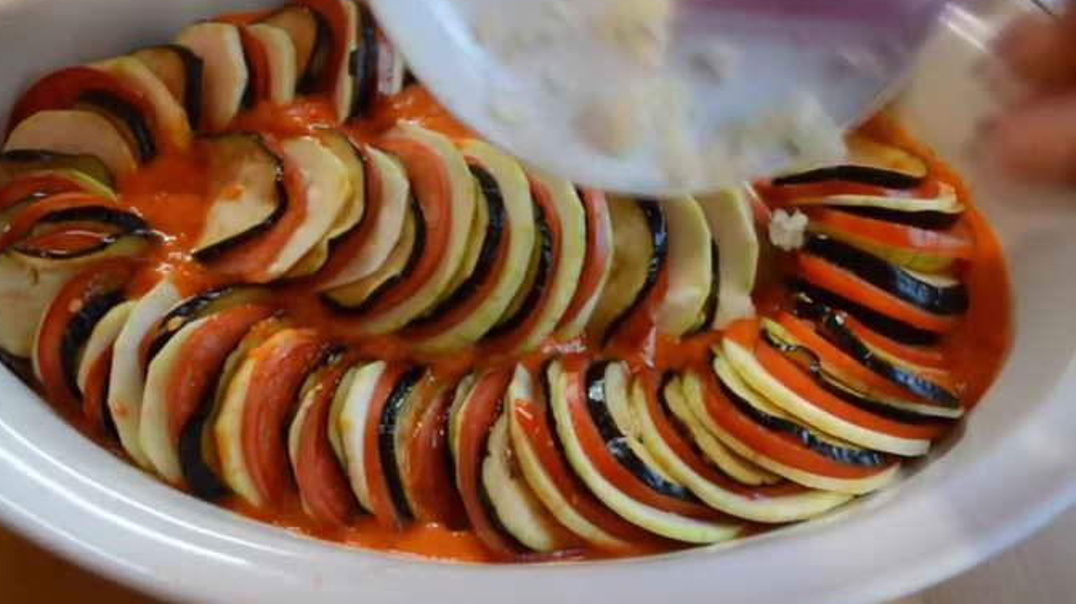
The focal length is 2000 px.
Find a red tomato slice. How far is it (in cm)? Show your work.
Pixel: (836, 402)
Edge pixels: (756, 356), (935, 438)
Size in pixels = √((935 − 756)² + (438 − 356)²) = 197 px
Actual size ≈ 5.3 cm
Distance = focal length × actual size ÷ size in pixels = 2000 × 5.3 ÷ 197 = 53.8 cm
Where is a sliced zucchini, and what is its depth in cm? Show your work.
Pixel: (712, 481)
Edge pixels: (622, 409), (804, 519)
Size in pixels = √((804 − 622)² + (519 − 409)²) = 213 px
Actual size ≈ 5.6 cm
Distance = focal length × actual size ÷ size in pixels = 2000 × 5.6 ÷ 213 = 52.6 cm
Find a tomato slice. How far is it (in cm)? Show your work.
Pixel: (773, 439)
Edge pixels: (704, 402), (871, 475)
Size in pixels = √((871 − 704)² + (475 − 402)²) = 182 px
Actual size ≈ 4.8 cm
Distance = focal length × actual size ÷ size in pixels = 2000 × 4.8 ÷ 182 = 52.7 cm
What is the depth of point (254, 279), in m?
0.567
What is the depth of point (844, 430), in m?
0.528
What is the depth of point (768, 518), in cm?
52.3
